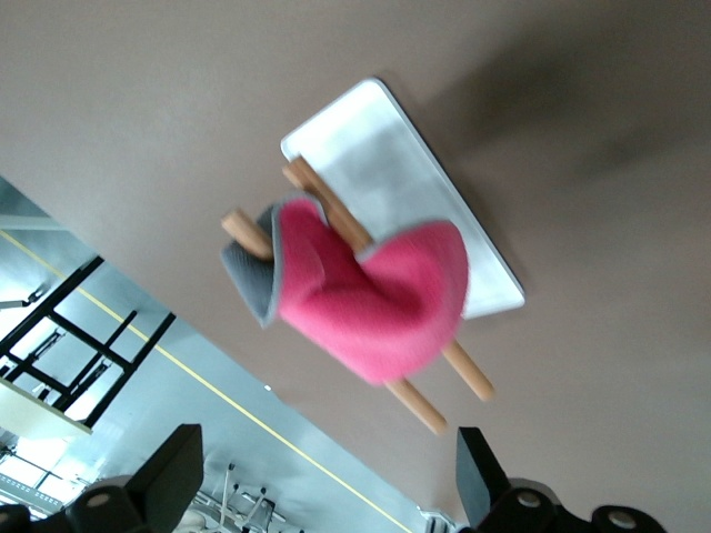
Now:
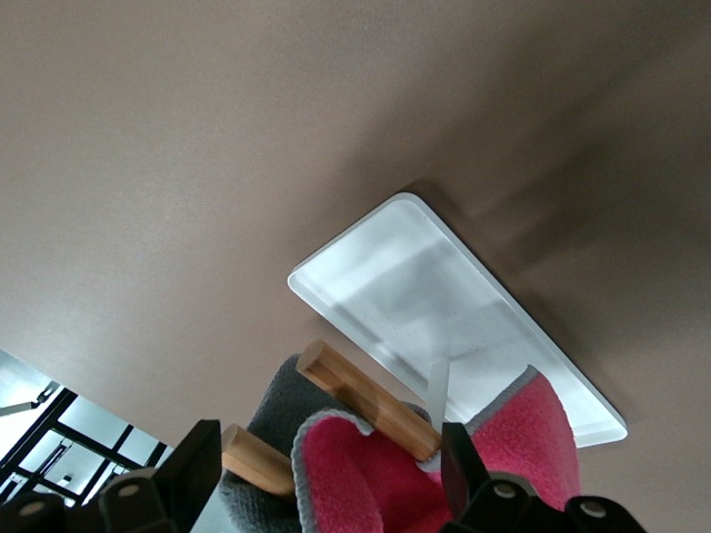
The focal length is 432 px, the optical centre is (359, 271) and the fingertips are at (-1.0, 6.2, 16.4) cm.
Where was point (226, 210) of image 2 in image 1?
[239, 82]
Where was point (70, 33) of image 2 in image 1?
out of view
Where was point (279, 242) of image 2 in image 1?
[277, 114]
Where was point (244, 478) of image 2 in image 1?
[240, 241]
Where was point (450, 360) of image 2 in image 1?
[398, 227]
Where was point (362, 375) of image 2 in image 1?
[324, 184]
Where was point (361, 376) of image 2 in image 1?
[323, 183]
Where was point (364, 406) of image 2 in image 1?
[322, 202]
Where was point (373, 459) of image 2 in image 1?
[326, 242]
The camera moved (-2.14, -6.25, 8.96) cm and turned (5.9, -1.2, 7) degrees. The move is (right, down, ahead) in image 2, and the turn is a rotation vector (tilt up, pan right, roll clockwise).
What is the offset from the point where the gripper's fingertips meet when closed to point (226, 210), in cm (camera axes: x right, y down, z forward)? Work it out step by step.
Same point in image 1: (239, 82)
Lens distortion: small
With the camera's turn undone = (239, 82) rotated by (-5.9, 1.2, -7) degrees = (234, 148)
Shift in y = 148 - 210 = -62 px
Pixels from centre = 148 - 271 = -123 px
Depth = (focal length × move down - pixels from centre × move ahead) / shift = (432 × (-6.25) - (-123) × 8.96) / (-62) = (-2700 - (-1102.08)) / (-62) = -1597.92 / (-62) = 25.8 cm
Right of the camera = (x - centre x) × depth / focal length = (226 - 359) × 25.8 / 432 = -7.9 cm
Down from the camera = (y - centre y) × depth / focal length = (210 - 271) × 25.8 / 432 = -3.6 cm
Offset = (right, down, depth) - fingertips = (-7.9, -3.6, 25.8) - (-1.0, 6.2, 16.4) = (-6.9, -9.8, 9.4) cm
Would closing now pinch that exact spot? no
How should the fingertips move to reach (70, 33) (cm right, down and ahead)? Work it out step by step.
Same point in image 1: out of view, so can't triangulate
Depth by eye ≈ 20.3 cm
Right of the camera ≈ -13.7 cm
Down from the camera ≈ -11.3 cm
Offset = (right, down, depth) - fingertips = (-13.7, -11.3, 20.3) - (-1.0, 6.2, 16.4) = (-12.7, -17.5, 3.9) cm
Would closing now pinch that exact spot? no
